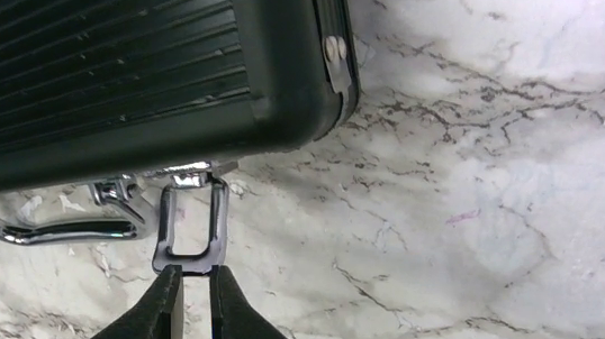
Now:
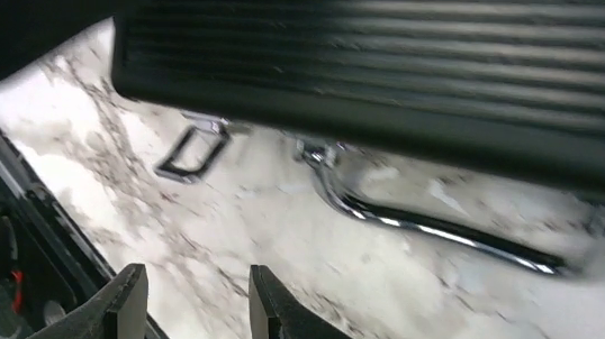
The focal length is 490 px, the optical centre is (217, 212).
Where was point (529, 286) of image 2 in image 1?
[141, 248]
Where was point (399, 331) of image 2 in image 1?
[99, 318]
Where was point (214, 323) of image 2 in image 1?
out of view
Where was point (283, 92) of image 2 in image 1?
out of view
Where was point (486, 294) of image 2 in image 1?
[125, 266]
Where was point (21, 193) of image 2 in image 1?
out of view
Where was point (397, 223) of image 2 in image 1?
[52, 237]
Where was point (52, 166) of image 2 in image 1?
out of view
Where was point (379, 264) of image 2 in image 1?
[65, 272]
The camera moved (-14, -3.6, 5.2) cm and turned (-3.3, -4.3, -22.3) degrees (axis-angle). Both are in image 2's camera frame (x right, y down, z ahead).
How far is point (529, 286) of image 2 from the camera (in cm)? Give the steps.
In image 1: (141, 248)
Lens distortion: small
With the camera's turn undone = (141, 248) rotated by (3.3, 4.3, 22.3) degrees = (175, 196)
Shift in x = 175 - 529 = -354 px
Pixels from centre = 175 - 217 = -42 px
Depth = (focal length * move right - pixels from centre * move ahead) / shift = (490 * (-14) - (-42) * 5.2) / (-354) = (-6860 - (-218.4)) / (-354) = -6641.6 / (-354) = 18.8 cm
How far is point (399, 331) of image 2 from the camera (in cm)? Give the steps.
In image 1: (99, 318)
Lens distortion: small
With the camera's turn undone = (99, 318) rotated by (3.3, 4.3, 22.3) degrees = (112, 244)
Shift in x = 112 - 399 = -287 px
Pixels from centre = 112 - 217 = -105 px
Depth = (focal length * move right - pixels from centre * move ahead) / shift = (490 * (-14) - (-105) * 5.2) / (-287) = (-6860 - (-546)) / (-287) = -6314 / (-287) = 22.0 cm
